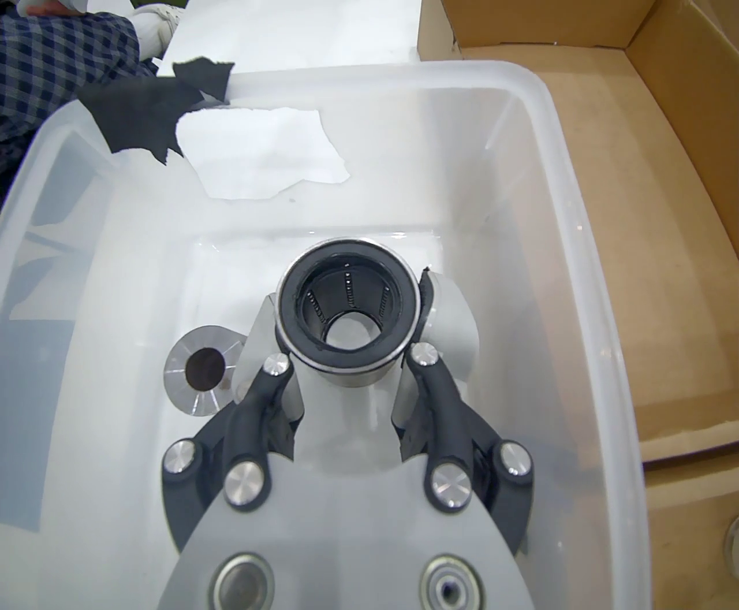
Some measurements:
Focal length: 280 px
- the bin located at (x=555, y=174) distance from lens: 8.2 cm
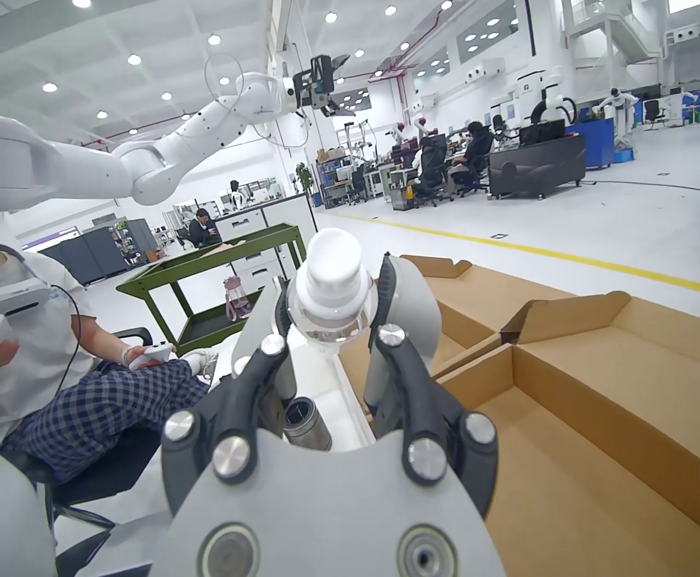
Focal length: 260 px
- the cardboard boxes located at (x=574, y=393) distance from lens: 25.7 cm
